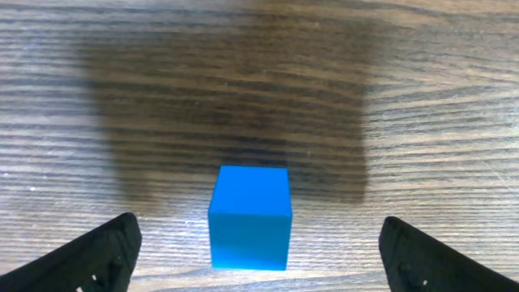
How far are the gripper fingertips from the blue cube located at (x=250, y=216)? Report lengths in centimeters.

2.3

